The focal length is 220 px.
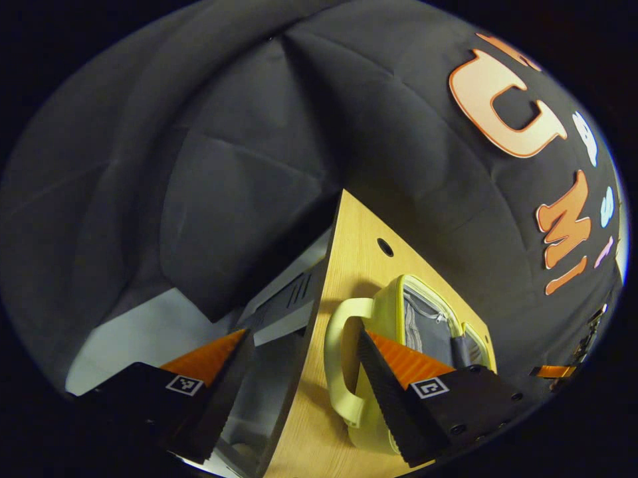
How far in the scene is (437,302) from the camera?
0.334 metres

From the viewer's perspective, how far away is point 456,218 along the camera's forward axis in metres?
0.526

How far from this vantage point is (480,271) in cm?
61.8

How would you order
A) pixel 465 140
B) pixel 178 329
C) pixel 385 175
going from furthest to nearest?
pixel 178 329, pixel 385 175, pixel 465 140

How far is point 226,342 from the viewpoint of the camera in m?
0.113

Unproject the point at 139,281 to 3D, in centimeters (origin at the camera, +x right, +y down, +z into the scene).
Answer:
(-71.4, 18.8, 60.8)

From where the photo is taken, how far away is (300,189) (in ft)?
1.894

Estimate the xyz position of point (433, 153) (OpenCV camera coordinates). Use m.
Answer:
(0.283, -0.239, 0.428)

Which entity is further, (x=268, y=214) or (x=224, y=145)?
(x=268, y=214)

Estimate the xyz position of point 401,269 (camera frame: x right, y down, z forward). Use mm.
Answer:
(207, 86, 496)

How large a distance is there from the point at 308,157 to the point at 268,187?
14.0 cm

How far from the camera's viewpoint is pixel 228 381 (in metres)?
0.076

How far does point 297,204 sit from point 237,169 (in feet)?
0.684

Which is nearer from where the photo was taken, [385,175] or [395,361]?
[395,361]

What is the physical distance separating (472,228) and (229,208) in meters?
0.718

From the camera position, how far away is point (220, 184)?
0.487m

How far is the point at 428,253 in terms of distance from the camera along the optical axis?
65.4cm

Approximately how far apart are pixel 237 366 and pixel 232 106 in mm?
515

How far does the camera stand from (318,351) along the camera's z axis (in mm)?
200

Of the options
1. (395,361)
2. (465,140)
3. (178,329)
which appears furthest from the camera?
(178,329)

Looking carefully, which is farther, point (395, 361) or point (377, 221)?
point (377, 221)

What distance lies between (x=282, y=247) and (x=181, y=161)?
0.443 metres

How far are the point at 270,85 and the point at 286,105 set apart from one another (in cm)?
7.2
